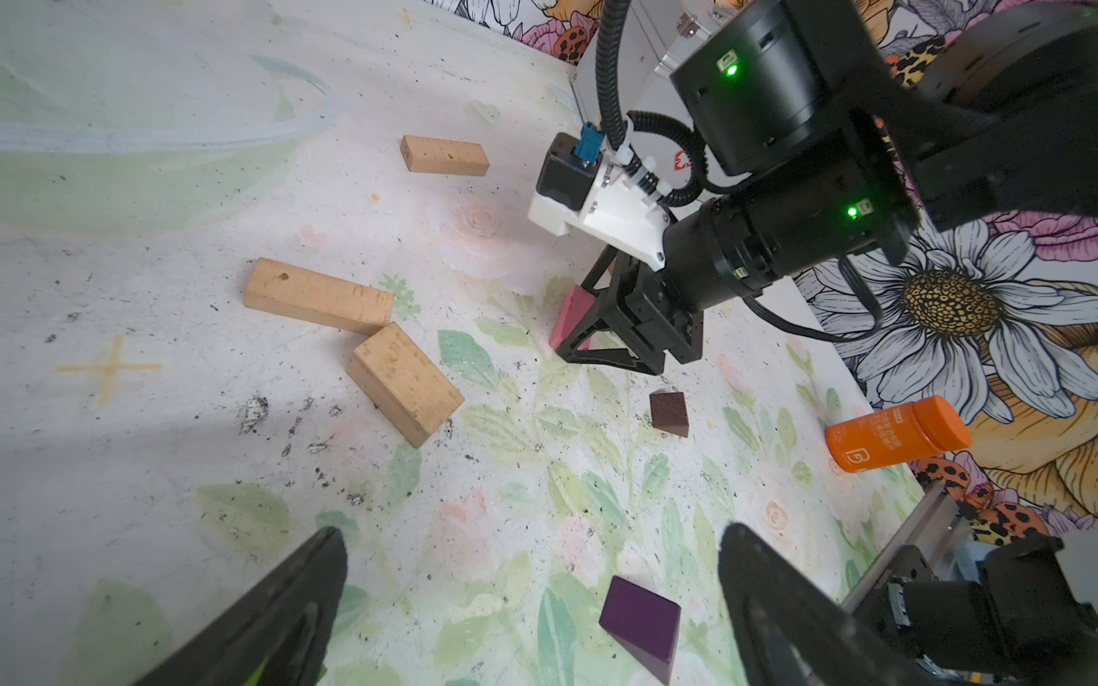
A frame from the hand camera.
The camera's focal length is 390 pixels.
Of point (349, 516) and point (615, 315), point (349, 516) is lower.
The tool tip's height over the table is 13.8 centimeters.
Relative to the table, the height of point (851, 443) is 2.4 centimeters.
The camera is 23.2 centimeters above the table.
